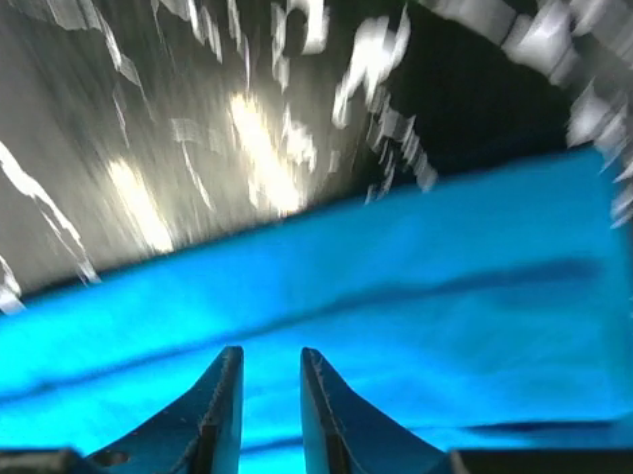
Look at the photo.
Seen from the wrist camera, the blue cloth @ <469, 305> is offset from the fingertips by 52 mm to the right.
